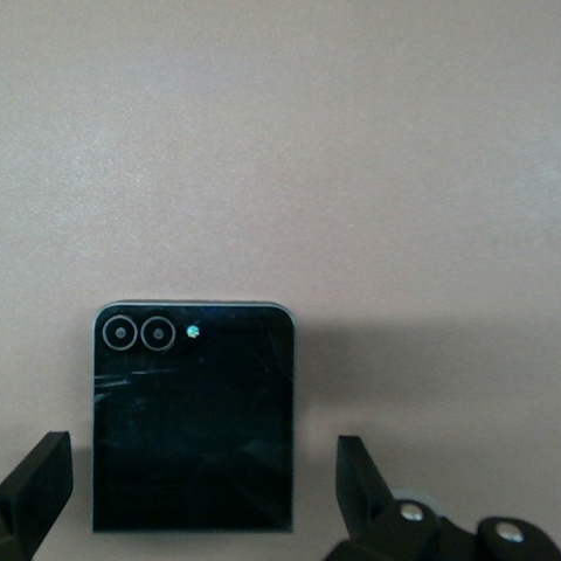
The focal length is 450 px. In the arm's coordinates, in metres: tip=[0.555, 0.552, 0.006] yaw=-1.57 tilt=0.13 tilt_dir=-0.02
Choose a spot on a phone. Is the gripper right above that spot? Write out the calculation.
Phone: at (194, 441)
Going straight down, the gripper lands at: (208, 446)
Offset right in the picture: about -0.005 m
Offset up in the picture: about 0.002 m
Picture right, in the arm's axes = (cos(yaw), sin(yaw)) = (cos(-1.57), sin(-1.57)) = (0.001, -1.000)
Picture up, in the arm's axes = (-sin(yaw), cos(yaw)) = (1.000, 0.001)
Move = offset right * picture right + offset up * picture up = -0.005 * (0.001, -1.000) + 0.002 * (1.000, 0.001) = (0.002, 0.005) m
New position = tip + move = (0.555, 0.552) + (0.002, 0.005) = (0.557, 0.557) m
Length of the move = sqrt(0.002^2 + 0.005^2) = 0.005 m
Lined up (within 0.02 m)? 0.005 < 0.02, so yes
